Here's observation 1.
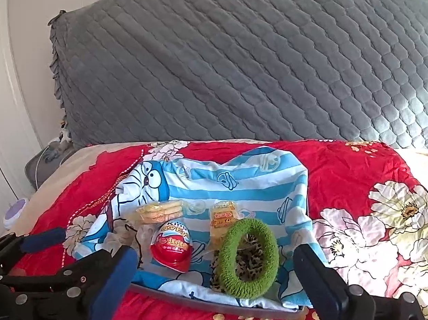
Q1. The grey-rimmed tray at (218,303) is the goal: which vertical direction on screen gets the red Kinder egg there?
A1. down

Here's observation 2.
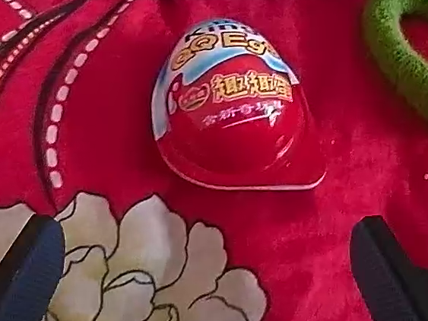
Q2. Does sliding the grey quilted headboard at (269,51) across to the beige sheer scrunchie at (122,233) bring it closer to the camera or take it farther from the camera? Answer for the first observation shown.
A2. closer

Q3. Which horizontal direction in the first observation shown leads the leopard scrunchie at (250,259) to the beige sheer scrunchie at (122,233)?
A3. left

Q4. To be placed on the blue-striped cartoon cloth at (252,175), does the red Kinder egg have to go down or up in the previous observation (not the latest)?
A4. up

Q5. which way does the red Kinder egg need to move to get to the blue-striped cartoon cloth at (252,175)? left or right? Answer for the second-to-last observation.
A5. right

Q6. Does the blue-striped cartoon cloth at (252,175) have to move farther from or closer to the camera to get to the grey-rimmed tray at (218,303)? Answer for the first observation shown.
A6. closer

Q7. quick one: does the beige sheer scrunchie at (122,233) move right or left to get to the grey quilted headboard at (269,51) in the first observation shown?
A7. right

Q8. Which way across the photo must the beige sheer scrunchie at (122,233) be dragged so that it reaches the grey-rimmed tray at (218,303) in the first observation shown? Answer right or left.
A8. right

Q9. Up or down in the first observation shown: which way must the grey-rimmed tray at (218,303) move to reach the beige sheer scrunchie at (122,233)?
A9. up

